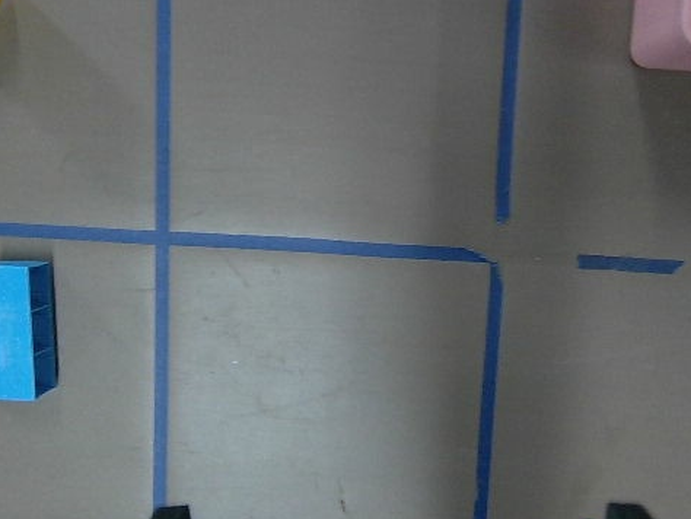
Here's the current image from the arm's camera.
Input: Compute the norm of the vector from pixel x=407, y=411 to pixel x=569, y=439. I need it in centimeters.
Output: That's roughly 12.1 centimeters.
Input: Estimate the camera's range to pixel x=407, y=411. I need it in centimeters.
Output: Somewhere near 49.7 centimeters.
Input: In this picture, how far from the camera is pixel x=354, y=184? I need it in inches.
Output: Approximately 18.9 inches.
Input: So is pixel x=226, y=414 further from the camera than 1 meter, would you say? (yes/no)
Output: no
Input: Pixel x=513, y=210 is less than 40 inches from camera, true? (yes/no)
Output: yes
